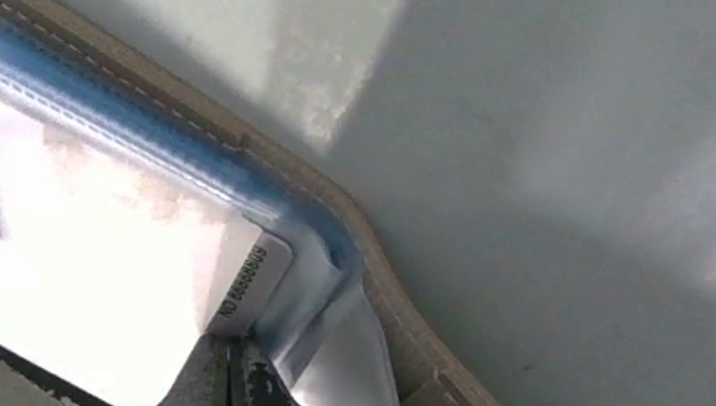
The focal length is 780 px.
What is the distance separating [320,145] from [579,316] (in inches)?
1.62

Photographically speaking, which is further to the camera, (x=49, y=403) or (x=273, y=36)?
(x=49, y=403)

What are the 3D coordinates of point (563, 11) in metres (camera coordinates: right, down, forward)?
(0.020, -0.019, 0.082)

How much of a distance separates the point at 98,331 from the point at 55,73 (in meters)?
0.065

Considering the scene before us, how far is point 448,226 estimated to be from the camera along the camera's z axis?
0.106 meters

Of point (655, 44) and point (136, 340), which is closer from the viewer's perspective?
point (655, 44)

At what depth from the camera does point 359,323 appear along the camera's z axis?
120 millimetres

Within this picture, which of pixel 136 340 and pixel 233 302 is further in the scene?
pixel 136 340

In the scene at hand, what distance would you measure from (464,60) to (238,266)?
0.051 m

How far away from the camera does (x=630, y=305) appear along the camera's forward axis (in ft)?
0.336

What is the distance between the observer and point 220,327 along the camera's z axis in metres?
0.136

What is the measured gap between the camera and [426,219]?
0.353 feet

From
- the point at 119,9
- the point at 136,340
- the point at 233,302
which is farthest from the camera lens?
the point at 136,340

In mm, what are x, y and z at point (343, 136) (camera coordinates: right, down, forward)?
(-2, -9, 104)

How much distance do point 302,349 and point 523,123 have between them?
2.24 inches

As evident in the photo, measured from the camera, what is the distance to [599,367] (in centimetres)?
11.1

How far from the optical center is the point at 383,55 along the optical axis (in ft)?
0.307

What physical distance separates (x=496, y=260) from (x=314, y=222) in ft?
0.083

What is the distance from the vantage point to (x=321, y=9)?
0.305 feet

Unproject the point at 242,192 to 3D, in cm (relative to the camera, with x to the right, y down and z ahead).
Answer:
(-1.7, -0.1, 11.1)

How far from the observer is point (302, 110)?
0.343 ft

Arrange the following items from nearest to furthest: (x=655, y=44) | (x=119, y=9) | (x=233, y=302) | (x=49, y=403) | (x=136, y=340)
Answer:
(x=655, y=44), (x=119, y=9), (x=233, y=302), (x=136, y=340), (x=49, y=403)

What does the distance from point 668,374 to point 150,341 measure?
92 millimetres
